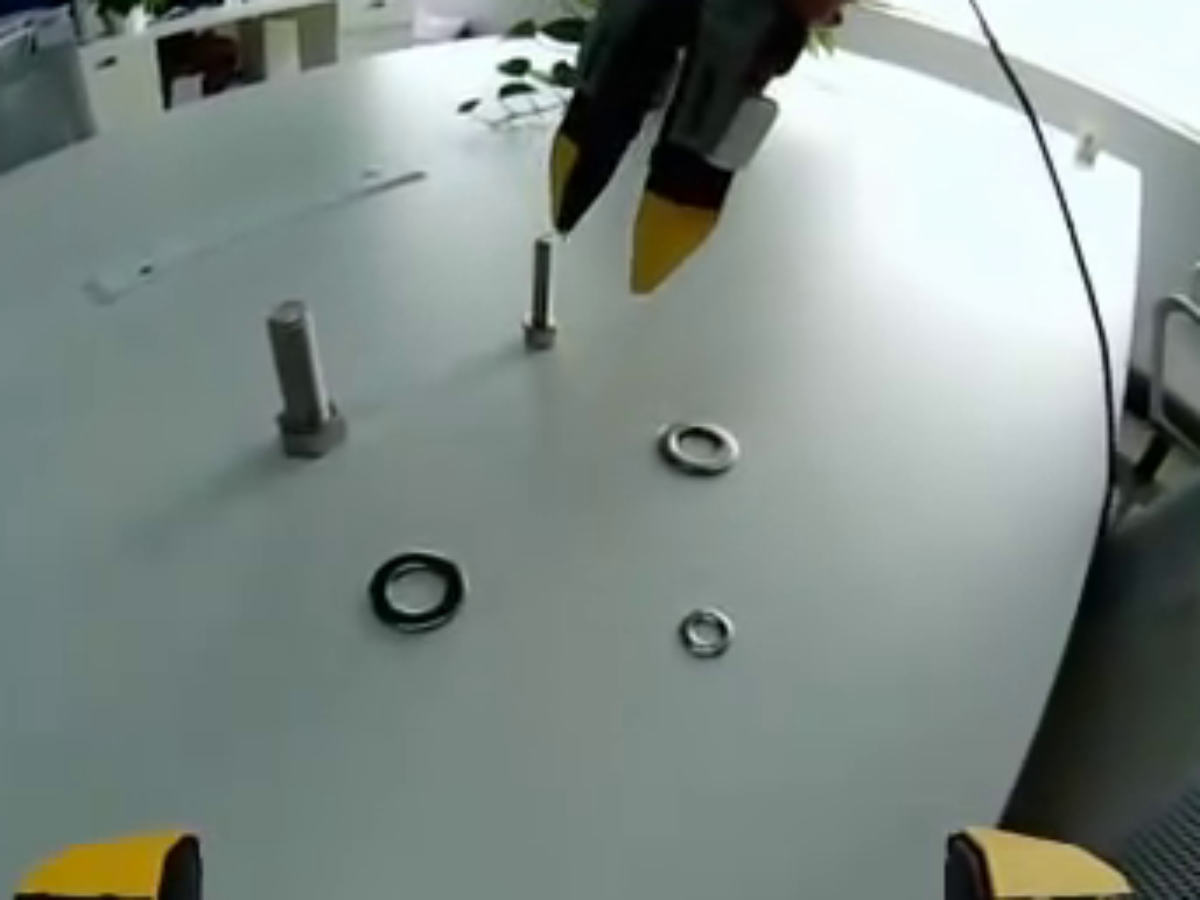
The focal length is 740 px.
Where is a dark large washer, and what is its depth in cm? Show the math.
Position in the image: (421, 590)
Endpoints: (369, 591), (463, 591)
Size in the image = 463 - 369 = 94 px
Actual size ~ 3.4 cm
Depth = focal length * actual size / size in the image = 740 * 3.4 / 94 = 26.8 cm
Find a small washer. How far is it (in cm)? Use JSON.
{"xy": [701, 635], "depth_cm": 25.2}
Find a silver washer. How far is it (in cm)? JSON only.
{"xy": [701, 446], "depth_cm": 32.5}
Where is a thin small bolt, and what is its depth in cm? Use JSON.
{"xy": [540, 299], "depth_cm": 36.3}
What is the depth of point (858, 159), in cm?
72.2
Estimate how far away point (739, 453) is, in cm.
32.3
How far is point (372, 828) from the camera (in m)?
0.20
